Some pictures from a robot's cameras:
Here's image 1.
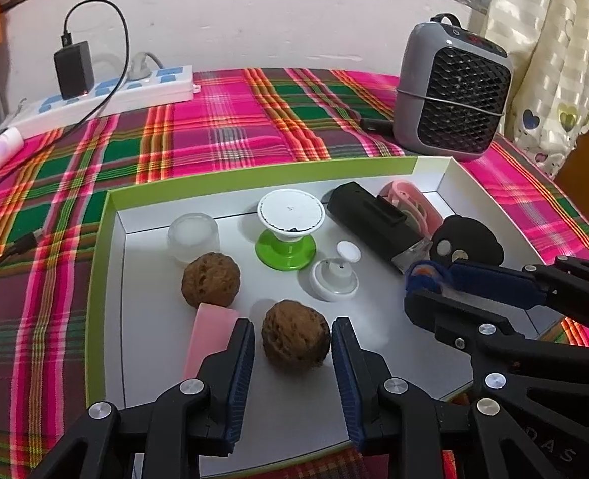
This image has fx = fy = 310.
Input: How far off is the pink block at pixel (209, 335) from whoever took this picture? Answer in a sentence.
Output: In camera coordinates, the pink block at pixel (209, 335) has a depth of 114 millimetres.
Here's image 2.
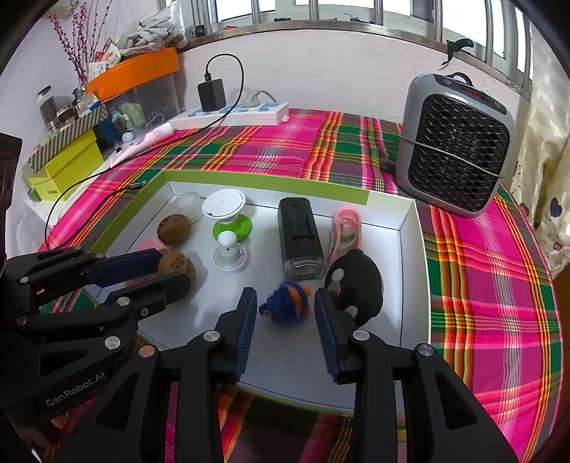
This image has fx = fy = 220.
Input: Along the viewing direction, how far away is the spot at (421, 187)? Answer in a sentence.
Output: The distance from the camera to the spot at (421, 187) is 178 millimetres.
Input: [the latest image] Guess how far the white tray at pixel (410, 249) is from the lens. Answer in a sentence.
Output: Measured from the camera, the white tray at pixel (410, 249) is 137 millimetres away.
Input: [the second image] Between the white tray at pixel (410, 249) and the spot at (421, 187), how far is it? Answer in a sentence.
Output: As the crow flies, the spot at (421, 187) to the white tray at pixel (410, 249) is 82 millimetres.
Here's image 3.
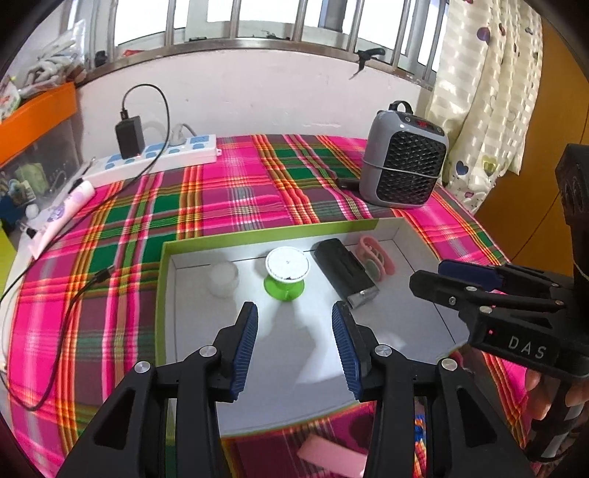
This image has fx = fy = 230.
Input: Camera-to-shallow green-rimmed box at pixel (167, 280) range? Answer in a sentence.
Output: The shallow green-rimmed box at pixel (167, 280) lies at roughly 161 millimetres from the camera.
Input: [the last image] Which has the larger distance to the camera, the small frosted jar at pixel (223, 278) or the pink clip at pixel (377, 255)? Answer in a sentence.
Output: Of the small frosted jar at pixel (223, 278) and the pink clip at pixel (377, 255), the camera is farther from the pink clip.
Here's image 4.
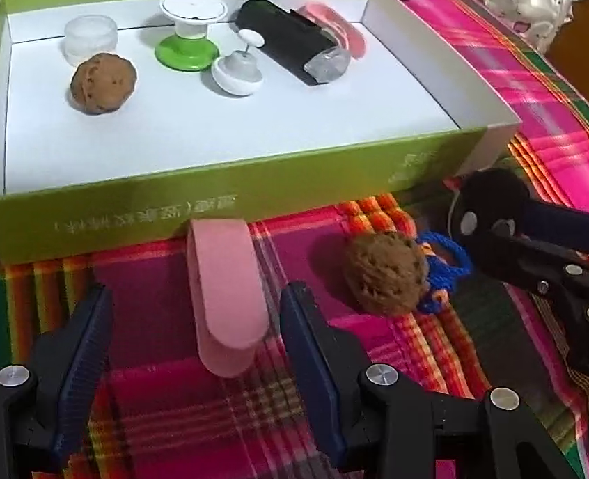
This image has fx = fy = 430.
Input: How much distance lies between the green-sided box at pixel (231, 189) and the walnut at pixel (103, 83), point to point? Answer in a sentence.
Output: Measured in 3D, the distance from the green-sided box at pixel (231, 189) to the walnut at pixel (103, 83) is 73 millimetres.
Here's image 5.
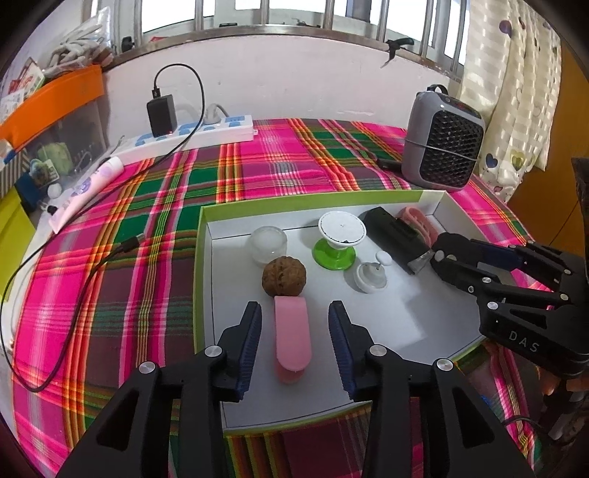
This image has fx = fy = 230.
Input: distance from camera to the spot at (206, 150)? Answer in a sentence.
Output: The distance between the camera and the spot at (206, 150) comes out to 295 millimetres.
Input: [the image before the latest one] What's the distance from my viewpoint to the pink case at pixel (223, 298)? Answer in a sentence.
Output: The pink case at pixel (223, 298) sits 120 millimetres from the camera.
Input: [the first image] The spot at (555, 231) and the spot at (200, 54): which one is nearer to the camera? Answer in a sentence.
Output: Out of the spot at (555, 231) and the spot at (200, 54), closest to the camera is the spot at (555, 231).
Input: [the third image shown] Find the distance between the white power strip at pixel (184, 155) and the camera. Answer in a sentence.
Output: Measured from the camera, the white power strip at pixel (184, 155) is 301 millimetres away.
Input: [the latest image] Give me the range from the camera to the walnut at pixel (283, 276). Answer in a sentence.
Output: Relative to the camera, the walnut at pixel (283, 276) sits at a depth of 134 millimetres.
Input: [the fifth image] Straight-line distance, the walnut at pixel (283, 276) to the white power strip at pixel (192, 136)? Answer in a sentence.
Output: The actual distance between the walnut at pixel (283, 276) and the white power strip at pixel (192, 136) is close to 288 millimetres.
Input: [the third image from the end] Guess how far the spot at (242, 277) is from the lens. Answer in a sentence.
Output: From the look of it, the spot at (242, 277) is 191 millimetres from the camera.
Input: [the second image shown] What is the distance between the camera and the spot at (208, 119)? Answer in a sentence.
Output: The distance between the camera and the spot at (208, 119) comes out to 359 millimetres.
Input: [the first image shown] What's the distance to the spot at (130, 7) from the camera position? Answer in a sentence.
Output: The z-distance from the camera to the spot at (130, 7) is 326 millimetres.
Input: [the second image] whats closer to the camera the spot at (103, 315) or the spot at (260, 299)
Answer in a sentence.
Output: Between the spot at (260, 299) and the spot at (103, 315), the nearer to the camera turns out to be the spot at (103, 315).
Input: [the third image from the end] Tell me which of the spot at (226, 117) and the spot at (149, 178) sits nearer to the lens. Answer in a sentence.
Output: When the spot at (226, 117) and the spot at (149, 178) are compared by distance to the camera, the closer is the spot at (149, 178).
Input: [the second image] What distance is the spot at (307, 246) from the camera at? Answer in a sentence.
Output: The spot at (307, 246) sits 139 millimetres from the camera.
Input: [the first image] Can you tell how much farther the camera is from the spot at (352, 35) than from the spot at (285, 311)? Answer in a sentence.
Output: The distance from the camera to the spot at (352, 35) exceeds that to the spot at (285, 311) by 354 millimetres.
